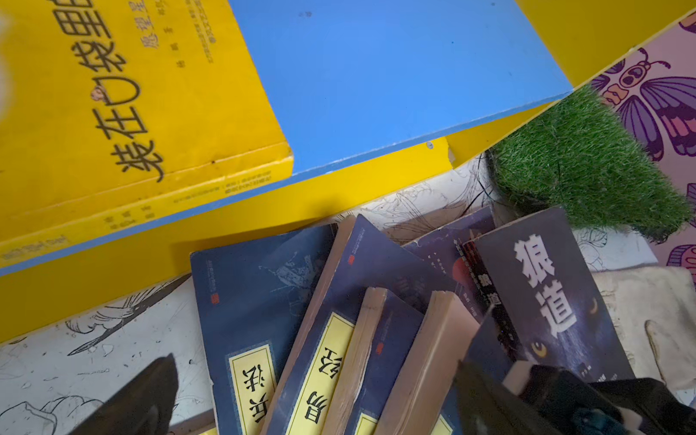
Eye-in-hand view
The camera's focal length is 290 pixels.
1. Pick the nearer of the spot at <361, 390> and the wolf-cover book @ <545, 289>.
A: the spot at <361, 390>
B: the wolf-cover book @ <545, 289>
A
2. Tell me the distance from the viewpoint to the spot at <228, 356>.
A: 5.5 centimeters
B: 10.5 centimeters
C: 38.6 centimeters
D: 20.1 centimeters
D
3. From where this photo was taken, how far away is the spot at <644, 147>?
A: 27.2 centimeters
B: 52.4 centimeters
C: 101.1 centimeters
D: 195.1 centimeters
B
